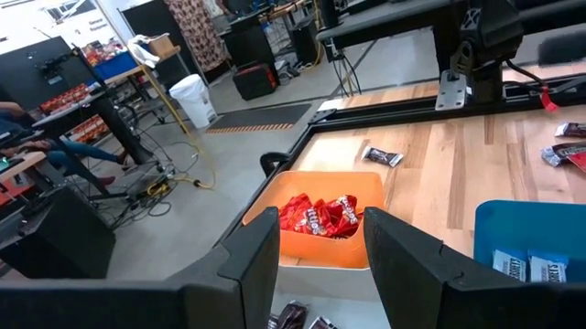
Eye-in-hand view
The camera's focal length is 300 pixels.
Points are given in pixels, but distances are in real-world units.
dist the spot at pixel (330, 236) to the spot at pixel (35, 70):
329 centimetres
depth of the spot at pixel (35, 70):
255 centimetres
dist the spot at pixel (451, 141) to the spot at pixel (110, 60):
391 centimetres
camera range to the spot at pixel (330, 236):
41 centimetres
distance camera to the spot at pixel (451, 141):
52 centimetres
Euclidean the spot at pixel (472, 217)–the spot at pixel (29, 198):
313 centimetres
